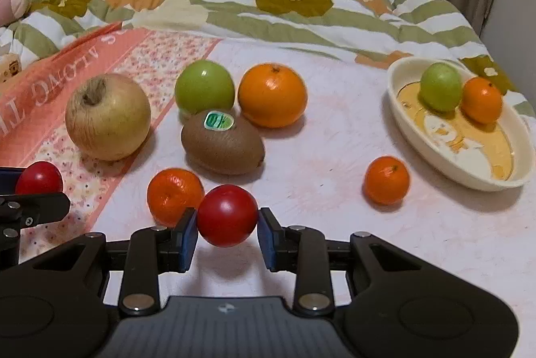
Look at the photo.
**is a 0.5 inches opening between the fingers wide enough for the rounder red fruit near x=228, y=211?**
No

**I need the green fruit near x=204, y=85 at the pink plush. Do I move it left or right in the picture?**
Left

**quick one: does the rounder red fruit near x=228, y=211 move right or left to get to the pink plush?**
Left

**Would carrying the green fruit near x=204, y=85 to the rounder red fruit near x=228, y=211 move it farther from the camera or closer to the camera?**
Closer

